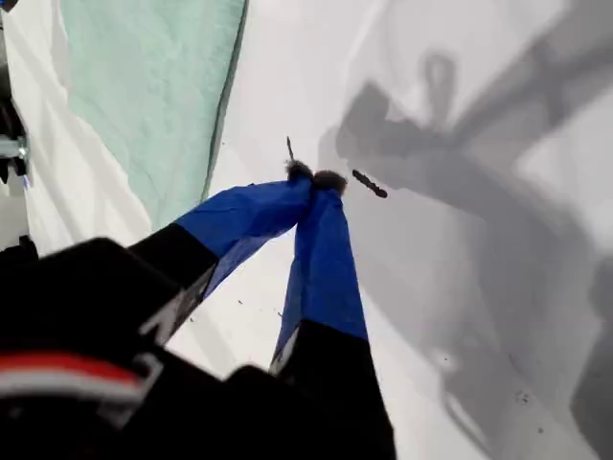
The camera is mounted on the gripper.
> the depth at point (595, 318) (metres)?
about 0.130 m
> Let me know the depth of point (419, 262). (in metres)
about 0.169 m
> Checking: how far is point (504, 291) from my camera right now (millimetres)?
about 148 mm
